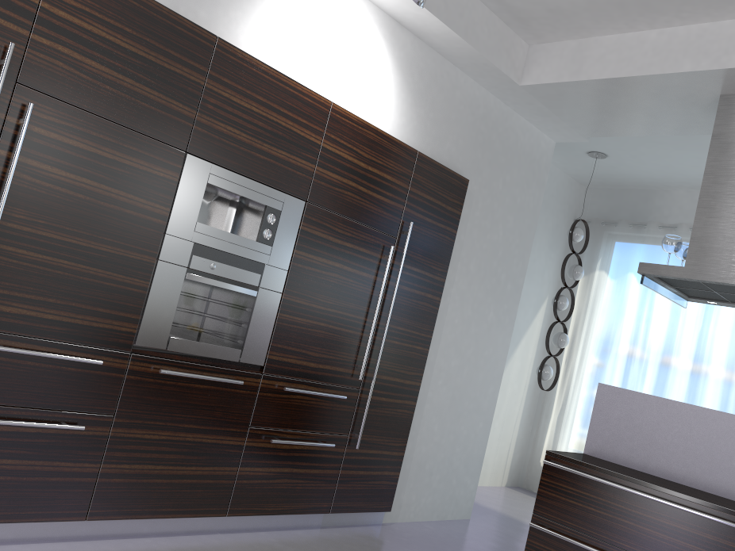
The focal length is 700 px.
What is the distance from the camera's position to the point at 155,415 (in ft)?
11.4

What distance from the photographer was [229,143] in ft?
11.8

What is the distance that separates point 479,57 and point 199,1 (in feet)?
6.43

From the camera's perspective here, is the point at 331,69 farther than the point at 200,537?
Yes

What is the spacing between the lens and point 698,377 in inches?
266

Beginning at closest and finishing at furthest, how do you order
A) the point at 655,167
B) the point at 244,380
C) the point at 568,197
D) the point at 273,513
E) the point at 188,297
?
the point at 188,297
the point at 244,380
the point at 273,513
the point at 655,167
the point at 568,197

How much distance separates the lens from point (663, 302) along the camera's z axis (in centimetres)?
712

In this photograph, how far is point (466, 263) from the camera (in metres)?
5.23

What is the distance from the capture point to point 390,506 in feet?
15.9

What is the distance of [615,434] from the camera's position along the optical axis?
420 centimetres

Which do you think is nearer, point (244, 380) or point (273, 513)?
point (244, 380)

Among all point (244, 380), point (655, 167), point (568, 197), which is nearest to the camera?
point (244, 380)

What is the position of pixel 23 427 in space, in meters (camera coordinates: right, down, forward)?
(-1.47, 0.65, 3.04)

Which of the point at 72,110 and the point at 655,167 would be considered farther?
the point at 655,167

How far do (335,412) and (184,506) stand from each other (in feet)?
3.54

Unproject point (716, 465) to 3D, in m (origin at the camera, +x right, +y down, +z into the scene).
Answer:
(1.90, 1.04, 3.79)

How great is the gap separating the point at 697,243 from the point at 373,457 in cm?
244

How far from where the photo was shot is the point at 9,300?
2.94m

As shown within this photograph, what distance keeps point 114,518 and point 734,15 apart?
4262 millimetres

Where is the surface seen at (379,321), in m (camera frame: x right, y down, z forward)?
(0.07, 0.30, 4.54)

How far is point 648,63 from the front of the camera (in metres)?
4.30

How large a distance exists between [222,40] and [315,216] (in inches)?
42.6

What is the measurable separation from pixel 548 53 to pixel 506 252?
155 cm
